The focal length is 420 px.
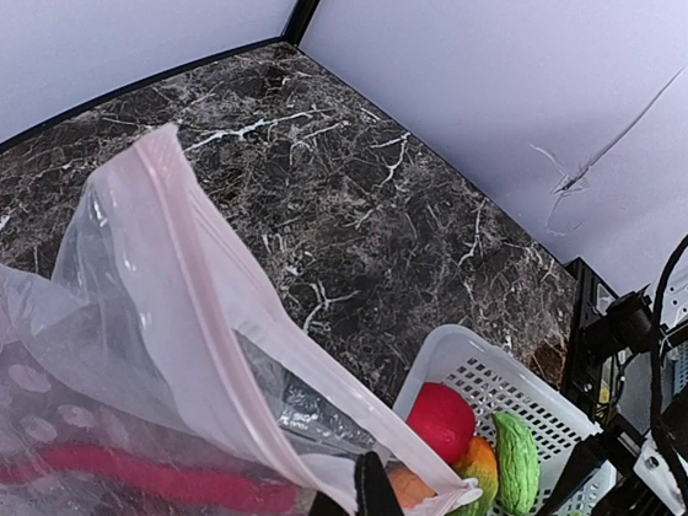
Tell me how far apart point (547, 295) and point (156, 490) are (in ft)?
1.98

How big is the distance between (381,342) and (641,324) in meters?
0.38

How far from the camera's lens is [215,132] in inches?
19.78

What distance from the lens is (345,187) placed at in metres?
0.55

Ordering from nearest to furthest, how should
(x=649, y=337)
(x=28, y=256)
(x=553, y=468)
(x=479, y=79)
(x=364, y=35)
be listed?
(x=28, y=256)
(x=553, y=468)
(x=649, y=337)
(x=479, y=79)
(x=364, y=35)

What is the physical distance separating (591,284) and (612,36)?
447 millimetres

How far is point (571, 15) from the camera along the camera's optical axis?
1.700 feet

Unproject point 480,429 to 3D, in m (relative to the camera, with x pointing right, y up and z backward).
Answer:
(0.137, -0.173, -0.385)

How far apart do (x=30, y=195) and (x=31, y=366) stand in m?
0.21

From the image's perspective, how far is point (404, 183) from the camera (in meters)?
0.61

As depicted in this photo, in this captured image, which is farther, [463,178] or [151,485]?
[463,178]

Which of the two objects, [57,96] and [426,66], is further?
[426,66]

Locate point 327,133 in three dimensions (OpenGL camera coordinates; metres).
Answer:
(-0.024, 0.182, -0.599)

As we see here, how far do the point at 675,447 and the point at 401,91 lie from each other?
70.7cm

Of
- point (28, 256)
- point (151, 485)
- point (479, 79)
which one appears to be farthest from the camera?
point (479, 79)

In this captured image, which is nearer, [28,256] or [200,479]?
[200,479]

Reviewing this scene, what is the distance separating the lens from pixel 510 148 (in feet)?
2.29

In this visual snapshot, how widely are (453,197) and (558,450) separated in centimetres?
41.3

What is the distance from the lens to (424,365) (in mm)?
312

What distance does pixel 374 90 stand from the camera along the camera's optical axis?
0.76 meters

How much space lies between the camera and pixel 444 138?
75.0 centimetres

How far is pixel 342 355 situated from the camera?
0.41 m

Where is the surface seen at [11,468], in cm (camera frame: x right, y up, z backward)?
(-20.7, -13.3, -18.3)
